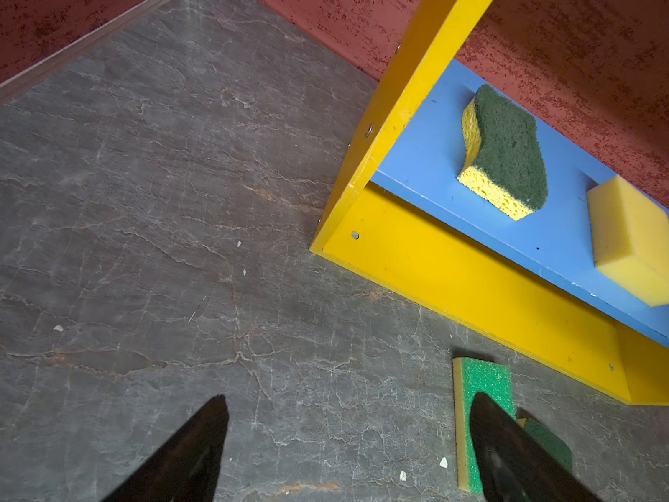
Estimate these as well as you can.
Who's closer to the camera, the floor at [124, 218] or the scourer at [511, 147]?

The scourer.

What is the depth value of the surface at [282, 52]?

16.9 in.

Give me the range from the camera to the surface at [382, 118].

7.2 in.

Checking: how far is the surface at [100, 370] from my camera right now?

8.7 in.

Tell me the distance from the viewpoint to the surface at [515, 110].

10.1 in.

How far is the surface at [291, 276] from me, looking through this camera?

11.8 in.

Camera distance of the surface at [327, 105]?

16.5 in.

